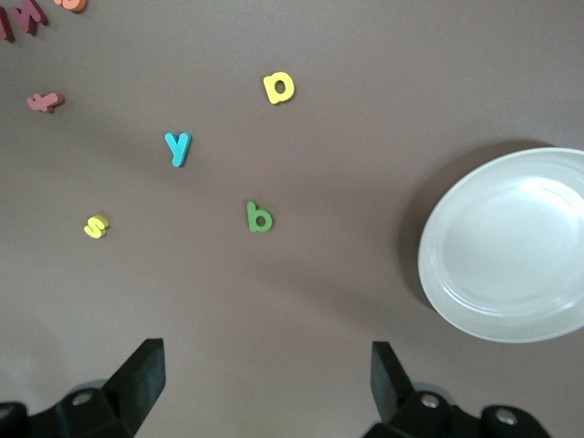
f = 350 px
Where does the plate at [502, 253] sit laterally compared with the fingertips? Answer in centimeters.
right 22.0

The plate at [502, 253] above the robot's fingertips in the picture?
yes

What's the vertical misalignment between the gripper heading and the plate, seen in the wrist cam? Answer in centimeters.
up 0.5

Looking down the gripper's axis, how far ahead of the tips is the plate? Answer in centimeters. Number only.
18.6

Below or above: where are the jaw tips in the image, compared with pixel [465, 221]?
below

